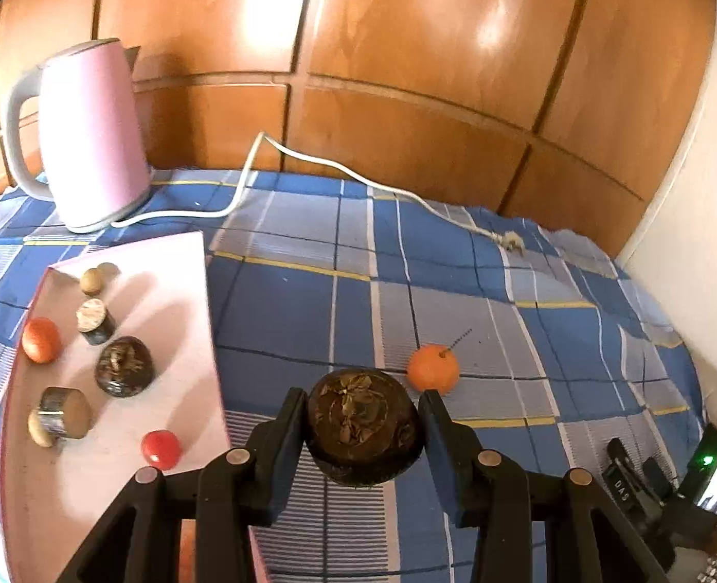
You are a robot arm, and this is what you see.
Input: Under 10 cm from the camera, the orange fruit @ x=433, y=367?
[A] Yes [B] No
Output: [B] No
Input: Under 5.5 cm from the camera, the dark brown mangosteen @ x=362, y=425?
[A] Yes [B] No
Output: [B] No
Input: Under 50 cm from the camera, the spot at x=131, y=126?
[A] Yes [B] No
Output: [A] Yes
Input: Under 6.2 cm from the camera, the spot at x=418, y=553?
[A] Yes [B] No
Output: [B] No
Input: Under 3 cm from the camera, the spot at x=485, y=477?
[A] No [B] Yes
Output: [A] No
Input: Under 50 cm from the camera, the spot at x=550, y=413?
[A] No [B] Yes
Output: [B] Yes
